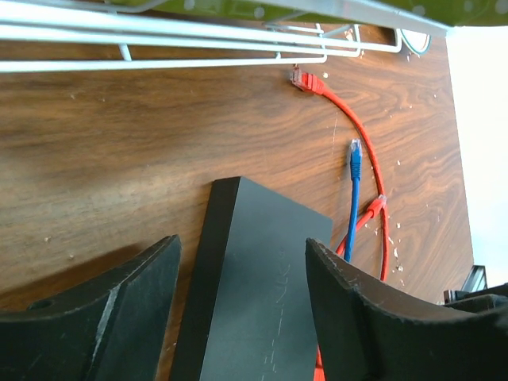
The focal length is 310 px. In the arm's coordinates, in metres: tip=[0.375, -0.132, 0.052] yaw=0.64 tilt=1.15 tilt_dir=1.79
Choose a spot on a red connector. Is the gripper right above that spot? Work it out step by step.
Red connector: pixel (307, 82)
Spot straight below the gripper: (209, 243)
Offset right in the image ~ 0.101 m
Offset up in the image ~ 0.133 m
Image right, in the arm's axes = (cos(yaw), sin(yaw)) = (cos(0.64), sin(0.64)) = (0.802, 0.597)
Image up, in the arm's axes = (-sin(yaw), cos(yaw)) = (-0.597, 0.802)
Move = offset right * image right + offset up * image up = 0.101 * (0.802, 0.597) + 0.133 * (-0.597, 0.802) = (0.002, 0.167) m
Goal = tip + move = (0.375, -0.132) + (0.002, 0.167) = (0.377, 0.035) m
Length of the move = sqrt(0.002**2 + 0.167**2) = 0.167 m
Lined up (within 0.02 m)? 0.167 >= 0.02, so no
